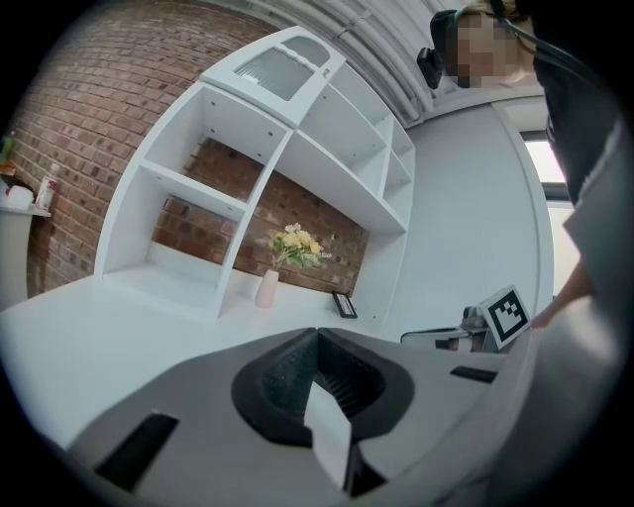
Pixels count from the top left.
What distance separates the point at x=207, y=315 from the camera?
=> 261 millimeters.
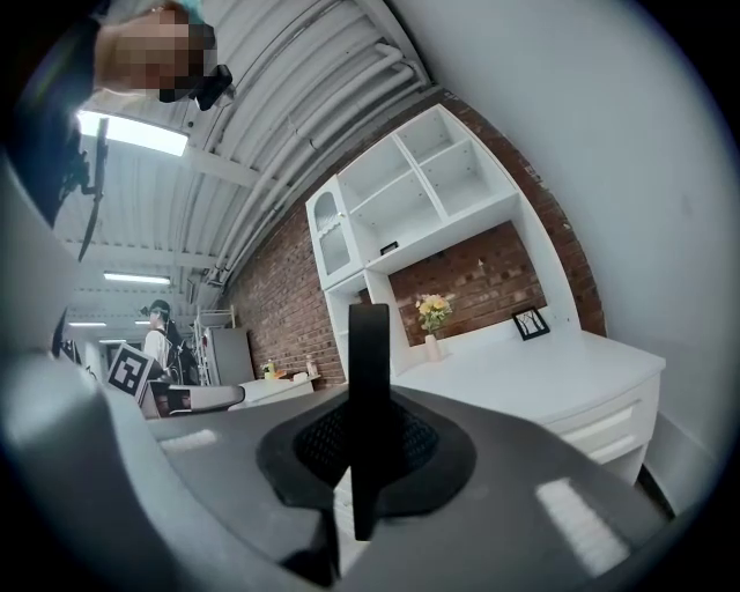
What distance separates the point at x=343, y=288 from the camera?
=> 944 millimeters.
